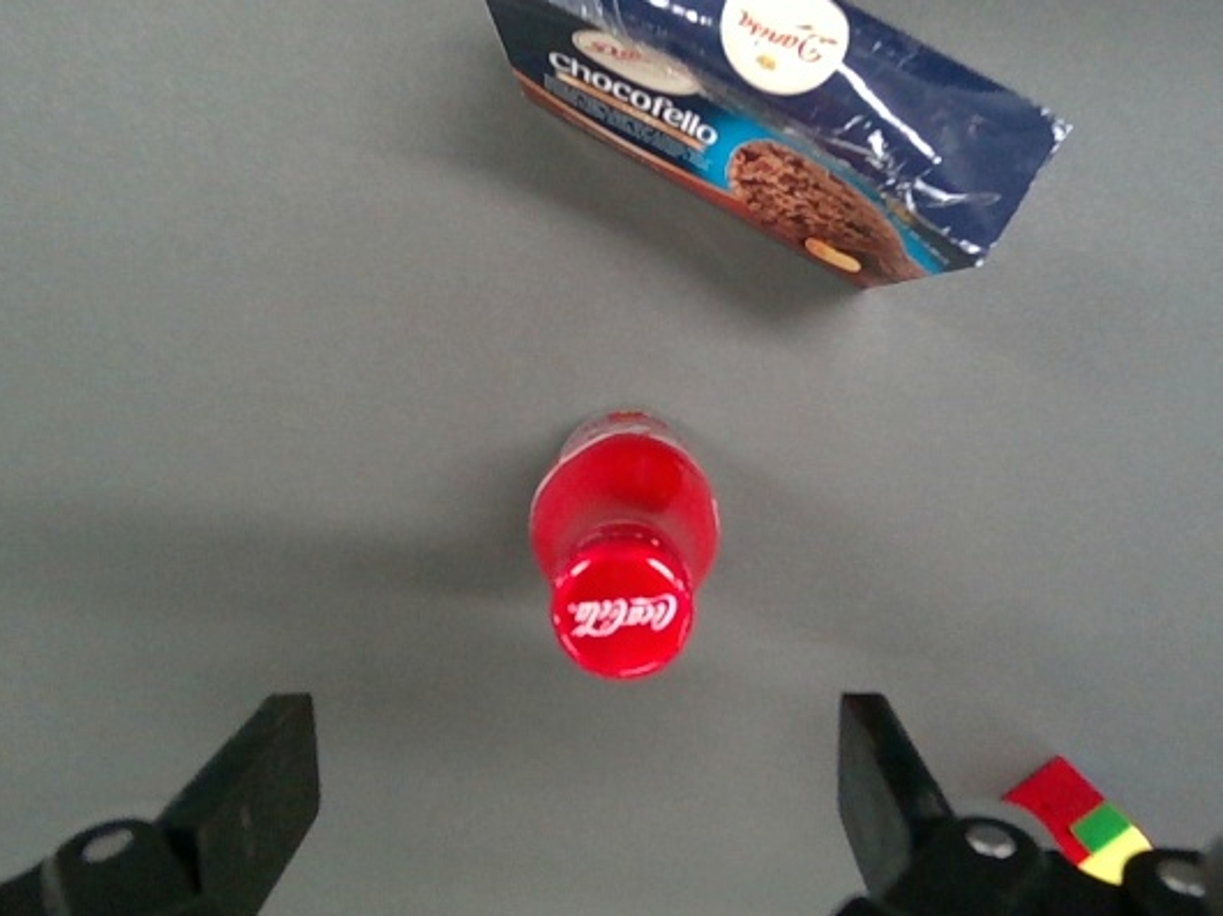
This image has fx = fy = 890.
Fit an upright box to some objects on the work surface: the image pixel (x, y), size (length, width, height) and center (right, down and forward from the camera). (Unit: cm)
1. red coca-cola bottle: [624, 524]; [4.1, 4.0, 18.3]; [0.3, 0.7, 26.0] cm

